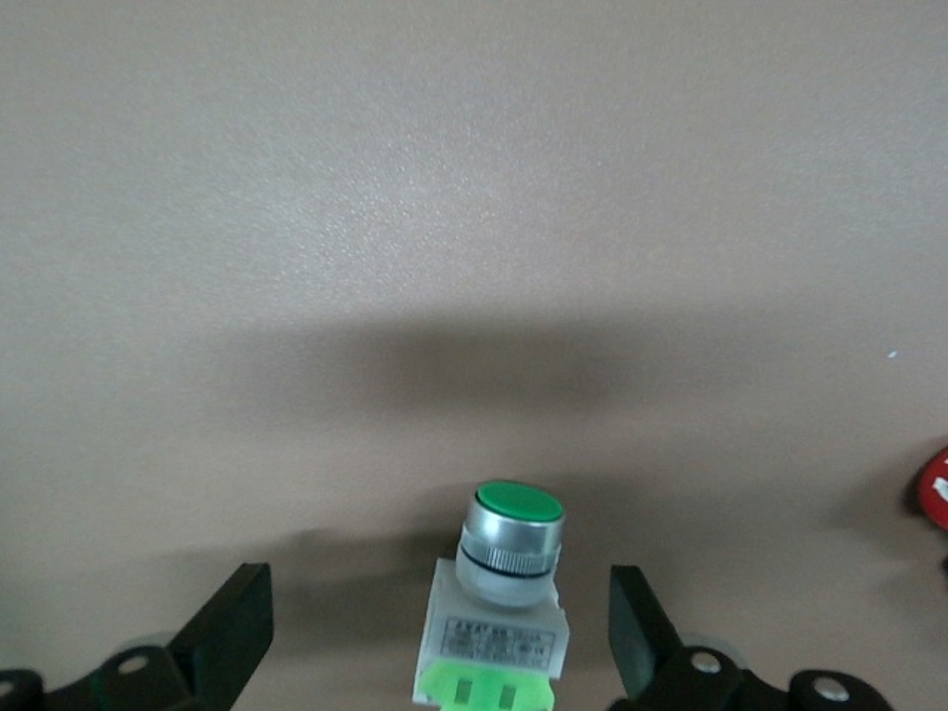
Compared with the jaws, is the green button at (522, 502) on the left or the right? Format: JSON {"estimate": "right"}
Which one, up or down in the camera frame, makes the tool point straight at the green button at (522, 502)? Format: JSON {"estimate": "up"}
